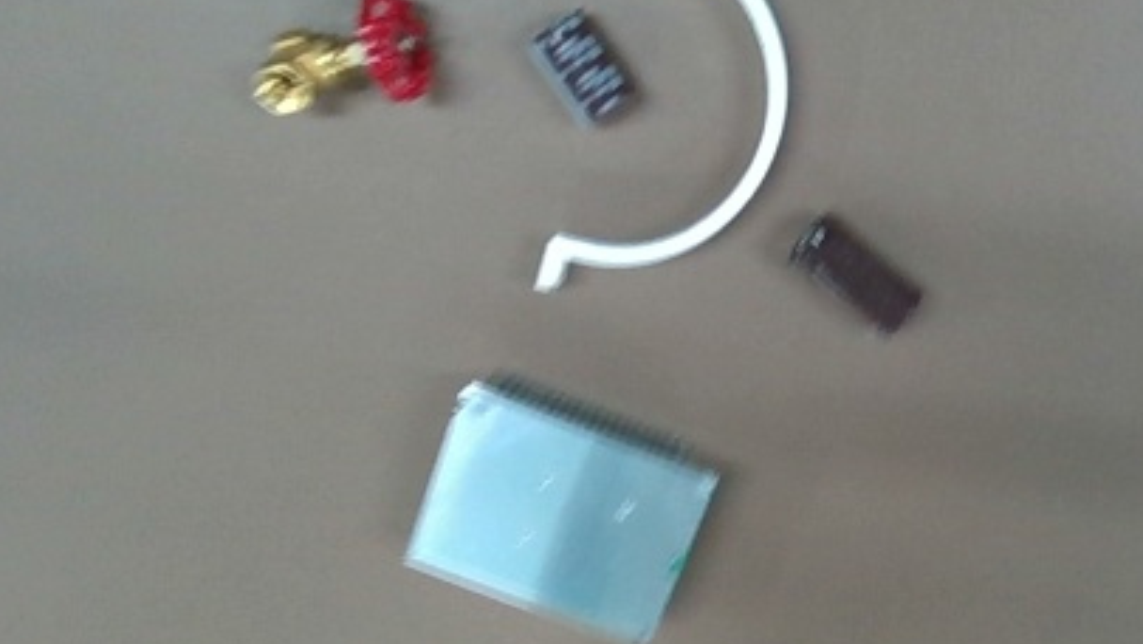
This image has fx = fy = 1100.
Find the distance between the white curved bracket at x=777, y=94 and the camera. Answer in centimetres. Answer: About 51.0 centimetres.
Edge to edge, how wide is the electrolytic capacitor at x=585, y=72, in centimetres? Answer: roughly 3.5 centimetres
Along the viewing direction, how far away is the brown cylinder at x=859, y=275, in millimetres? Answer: 529 millimetres, roughly.
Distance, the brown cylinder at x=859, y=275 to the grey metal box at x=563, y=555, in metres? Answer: That's roughly 0.202 metres.
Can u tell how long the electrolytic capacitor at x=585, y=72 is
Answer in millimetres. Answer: It measures roughly 53 millimetres.
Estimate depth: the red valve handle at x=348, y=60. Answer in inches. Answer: That's 19.9 inches.
